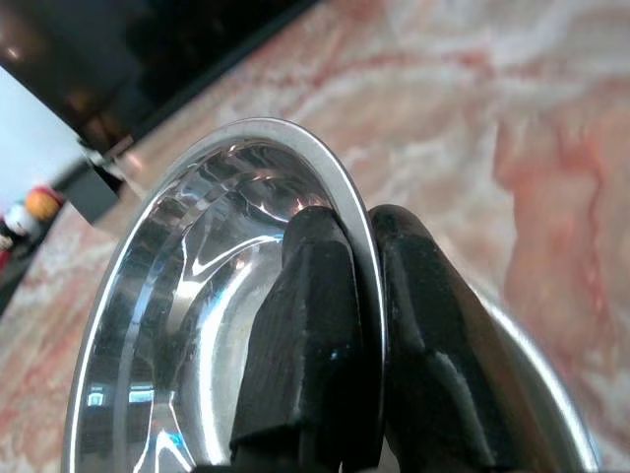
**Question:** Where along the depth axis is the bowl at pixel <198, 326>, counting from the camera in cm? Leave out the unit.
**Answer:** 16.5

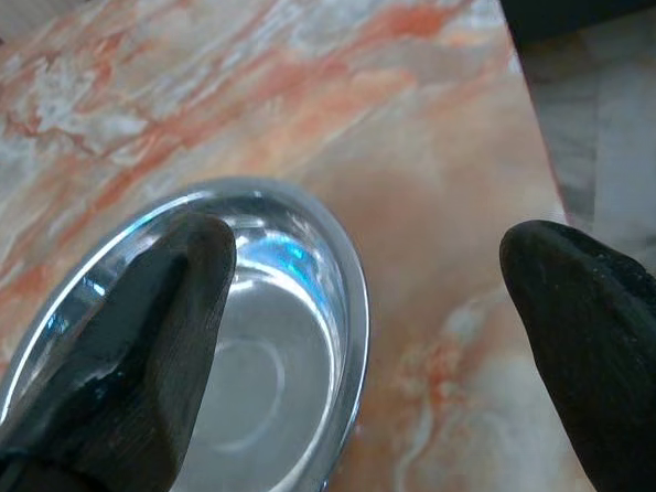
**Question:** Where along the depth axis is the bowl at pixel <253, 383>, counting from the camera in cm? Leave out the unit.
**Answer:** 17.6

